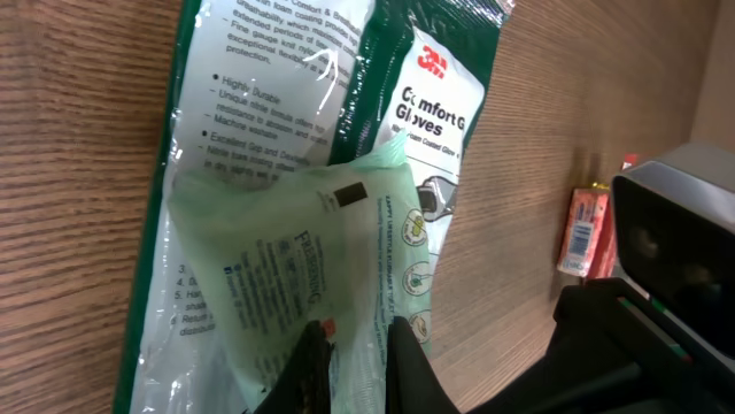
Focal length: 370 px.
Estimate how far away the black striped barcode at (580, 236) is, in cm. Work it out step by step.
Actual span ≈ 2.8 cm
Edge pixels: (577, 254), (583, 222)
Span in pixels = √((583 − 577)² + (254 − 222)²) = 33 px
Depth = focal length × actual span / span in pixels = 370 × 2.8 / 33 = 31.4 cm
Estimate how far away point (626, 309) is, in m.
0.13
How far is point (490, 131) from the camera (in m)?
0.22
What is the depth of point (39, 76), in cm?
8.5
